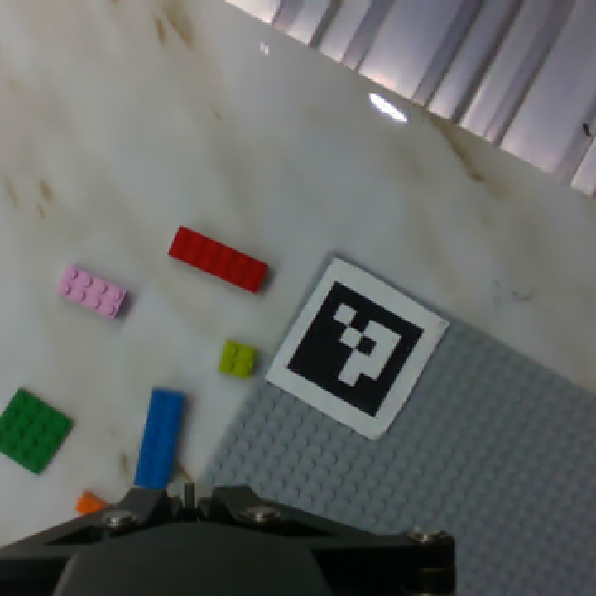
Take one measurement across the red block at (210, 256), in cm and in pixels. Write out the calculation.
Actual span: about 4.9 cm
Opposite edges: (173, 240), (263, 280)
Apparent span = sqrt((263 - 173)^2 + (280 - 240)^2) = 98 px
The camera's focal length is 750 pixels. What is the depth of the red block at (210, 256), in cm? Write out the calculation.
Depth = focal length * actual span / apparent span = 750 * 4.9 / 98 = 37.5 cm
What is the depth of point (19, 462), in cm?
37.5
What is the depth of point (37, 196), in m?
0.377
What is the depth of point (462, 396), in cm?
37.3
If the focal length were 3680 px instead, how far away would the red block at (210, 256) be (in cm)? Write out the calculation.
Depth = focal length * actual span / apparent span = 3680 * 4.9 / 98 = 184.0 cm
